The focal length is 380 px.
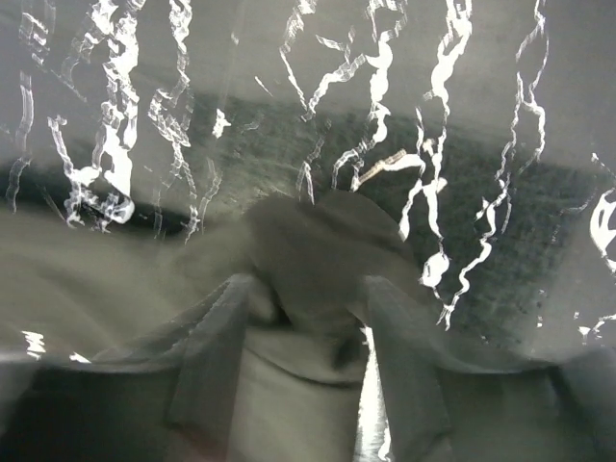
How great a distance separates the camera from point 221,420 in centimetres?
10.7

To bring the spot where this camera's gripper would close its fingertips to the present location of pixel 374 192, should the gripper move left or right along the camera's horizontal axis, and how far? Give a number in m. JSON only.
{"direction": "right", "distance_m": 0.039}

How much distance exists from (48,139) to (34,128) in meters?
0.015

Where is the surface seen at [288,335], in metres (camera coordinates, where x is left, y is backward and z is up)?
(0.015, -0.242, -0.064)

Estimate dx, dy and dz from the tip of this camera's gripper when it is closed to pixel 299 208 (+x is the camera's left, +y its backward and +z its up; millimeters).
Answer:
(5, -77, 35)

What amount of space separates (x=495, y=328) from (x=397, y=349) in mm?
139

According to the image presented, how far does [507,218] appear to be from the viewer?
0.680 ft

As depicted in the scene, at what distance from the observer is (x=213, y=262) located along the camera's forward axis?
244 millimetres

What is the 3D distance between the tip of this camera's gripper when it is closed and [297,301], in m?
0.082

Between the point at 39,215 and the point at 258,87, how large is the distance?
200 millimetres

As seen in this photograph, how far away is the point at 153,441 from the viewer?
0.066 m

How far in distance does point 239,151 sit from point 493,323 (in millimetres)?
186

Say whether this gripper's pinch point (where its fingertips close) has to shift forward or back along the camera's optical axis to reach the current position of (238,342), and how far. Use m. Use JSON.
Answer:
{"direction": "back", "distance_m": 0.020}

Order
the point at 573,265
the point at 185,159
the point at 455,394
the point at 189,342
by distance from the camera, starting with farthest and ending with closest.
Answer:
the point at 185,159 → the point at 573,265 → the point at 189,342 → the point at 455,394

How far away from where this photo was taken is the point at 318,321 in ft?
0.758

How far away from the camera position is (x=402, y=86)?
0.694 feet

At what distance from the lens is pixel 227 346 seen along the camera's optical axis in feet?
0.369

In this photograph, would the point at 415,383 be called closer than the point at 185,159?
Yes

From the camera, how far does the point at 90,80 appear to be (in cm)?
26.1

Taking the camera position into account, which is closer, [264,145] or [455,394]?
[455,394]

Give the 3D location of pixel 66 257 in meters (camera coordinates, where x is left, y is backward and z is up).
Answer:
(0.187, -0.284, -0.017)

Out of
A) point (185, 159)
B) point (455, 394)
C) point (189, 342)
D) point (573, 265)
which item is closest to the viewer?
point (455, 394)

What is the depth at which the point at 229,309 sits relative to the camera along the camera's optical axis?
0.378 feet

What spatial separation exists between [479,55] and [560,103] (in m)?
0.049

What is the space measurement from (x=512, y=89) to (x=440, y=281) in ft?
0.365

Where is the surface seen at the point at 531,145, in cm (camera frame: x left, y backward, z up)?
(-11.8, -20.0, 4.8)

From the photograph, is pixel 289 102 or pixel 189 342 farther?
pixel 289 102
